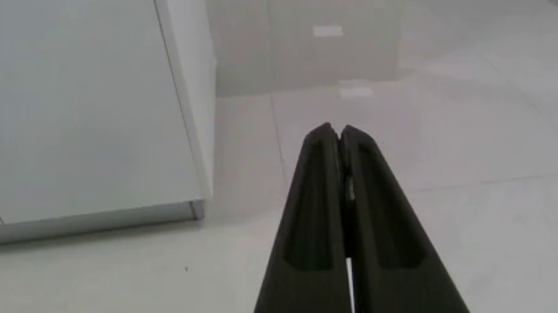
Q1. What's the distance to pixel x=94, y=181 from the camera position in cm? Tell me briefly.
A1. Around 80.3cm.

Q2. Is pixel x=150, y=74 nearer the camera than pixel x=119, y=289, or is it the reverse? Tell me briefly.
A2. Pixel x=150, y=74.

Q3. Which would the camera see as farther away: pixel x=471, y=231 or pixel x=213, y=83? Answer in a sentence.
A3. My answer is pixel x=213, y=83.

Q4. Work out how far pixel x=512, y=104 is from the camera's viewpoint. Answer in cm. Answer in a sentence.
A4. Pixel x=512, y=104 sits about 117.7cm away.

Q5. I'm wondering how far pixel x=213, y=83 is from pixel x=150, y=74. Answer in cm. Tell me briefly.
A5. Straight line: 48.6cm.

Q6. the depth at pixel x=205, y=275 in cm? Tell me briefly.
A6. Close to 84.9cm.

